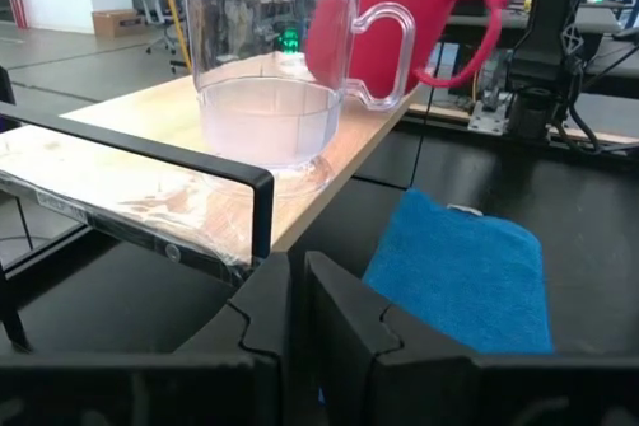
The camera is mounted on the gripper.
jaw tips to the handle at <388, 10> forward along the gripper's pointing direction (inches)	3.5
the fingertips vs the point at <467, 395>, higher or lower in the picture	higher
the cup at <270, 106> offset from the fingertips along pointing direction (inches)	2.8
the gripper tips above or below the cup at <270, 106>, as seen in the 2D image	below
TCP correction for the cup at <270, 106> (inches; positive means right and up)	[-0.2, 1.4]
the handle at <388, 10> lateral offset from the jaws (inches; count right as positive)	1.7
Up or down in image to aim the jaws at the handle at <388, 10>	up
